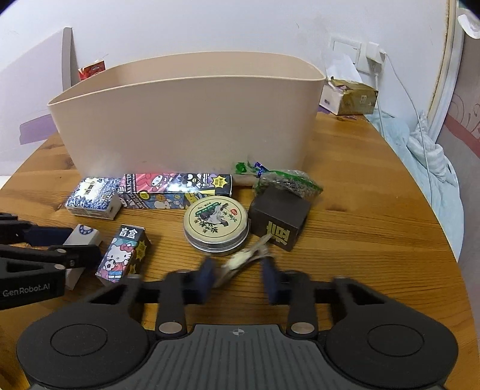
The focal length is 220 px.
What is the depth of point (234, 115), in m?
0.162
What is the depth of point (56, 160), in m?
0.293
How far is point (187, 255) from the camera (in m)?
0.178
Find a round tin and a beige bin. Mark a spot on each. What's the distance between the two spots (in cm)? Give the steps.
Round tin: at (215, 222), depth ~ 17.5 cm
Beige bin: at (207, 111), depth ~ 15.8 cm
Offset in the image plane ~ 8.6 cm
Depth offset = 17.5 - 15.8 = 1.7 cm
Total distance = sqrt(offset in the image plane**2 + depth offset**2) = sqrt(8.6**2 + 1.7**2) = 8.8 cm
